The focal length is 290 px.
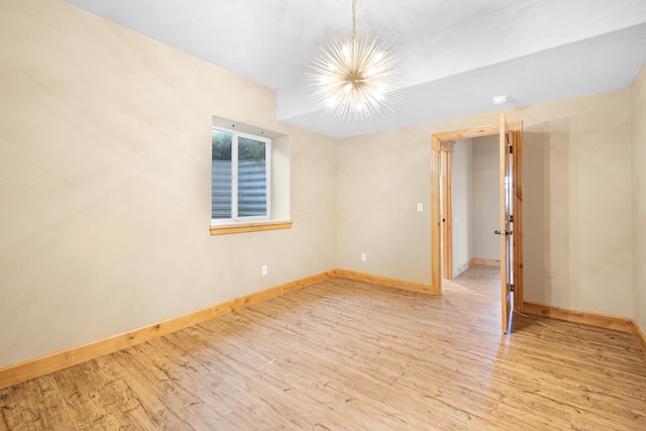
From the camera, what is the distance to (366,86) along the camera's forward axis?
180 cm

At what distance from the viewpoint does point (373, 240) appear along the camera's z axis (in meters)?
4.32

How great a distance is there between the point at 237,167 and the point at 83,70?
1657mm

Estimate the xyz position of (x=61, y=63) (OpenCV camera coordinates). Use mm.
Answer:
(-1866, -1086, 2035)

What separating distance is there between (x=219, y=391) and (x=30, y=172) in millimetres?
1913

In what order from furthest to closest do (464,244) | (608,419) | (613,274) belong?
(464,244) > (613,274) > (608,419)

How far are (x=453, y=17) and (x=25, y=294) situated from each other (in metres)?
3.65

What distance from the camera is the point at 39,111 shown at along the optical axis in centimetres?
195

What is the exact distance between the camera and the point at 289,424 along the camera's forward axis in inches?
59.3

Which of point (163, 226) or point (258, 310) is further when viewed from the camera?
point (258, 310)

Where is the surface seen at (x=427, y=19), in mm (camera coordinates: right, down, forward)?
(823, -1542, 2250)

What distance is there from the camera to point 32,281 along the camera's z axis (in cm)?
192

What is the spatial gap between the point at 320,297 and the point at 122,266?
2159 mm

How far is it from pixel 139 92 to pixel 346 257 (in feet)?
11.1

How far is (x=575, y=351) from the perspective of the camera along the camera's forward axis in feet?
7.36

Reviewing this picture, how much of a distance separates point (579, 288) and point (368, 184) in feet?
8.80

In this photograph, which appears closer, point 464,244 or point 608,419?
point 608,419

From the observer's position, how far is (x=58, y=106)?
79.7 inches

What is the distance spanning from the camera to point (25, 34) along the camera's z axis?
6.23 ft

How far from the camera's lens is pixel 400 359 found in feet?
7.01

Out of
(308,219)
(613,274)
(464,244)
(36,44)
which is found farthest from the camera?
(464,244)

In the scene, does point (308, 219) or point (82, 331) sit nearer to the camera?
point (82, 331)

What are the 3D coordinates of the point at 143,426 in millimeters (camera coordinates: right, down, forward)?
(-934, 1100, 1490)
